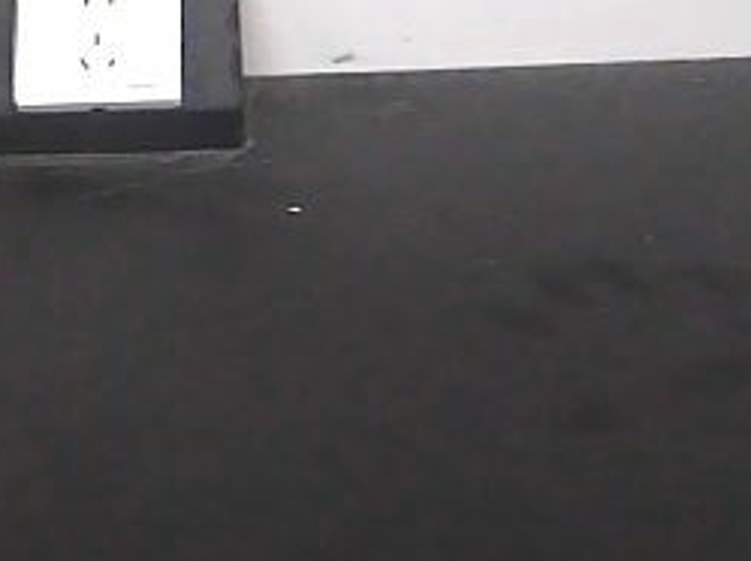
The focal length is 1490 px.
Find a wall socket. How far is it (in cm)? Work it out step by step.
Pixel: (98, 22)
Edge pixels: (16, 36), (182, 36)
Apparent span = 182 - 16 = 166 px
Actual span ~ 8.5 cm
Depth = focal length * actual span / apparent span = 1490 * 8.5 / 166 = 76.3 cm
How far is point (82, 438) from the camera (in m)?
0.57
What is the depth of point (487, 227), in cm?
68.6
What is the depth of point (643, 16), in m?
0.81
